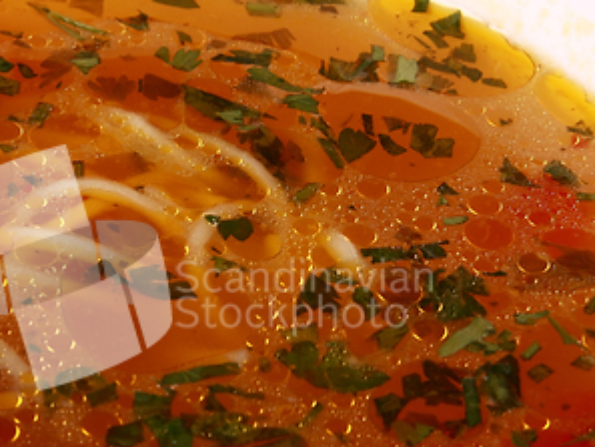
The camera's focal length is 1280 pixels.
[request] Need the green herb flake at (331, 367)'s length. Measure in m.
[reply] 0.017 meters.
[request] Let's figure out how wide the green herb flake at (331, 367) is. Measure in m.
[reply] 0.007 meters.
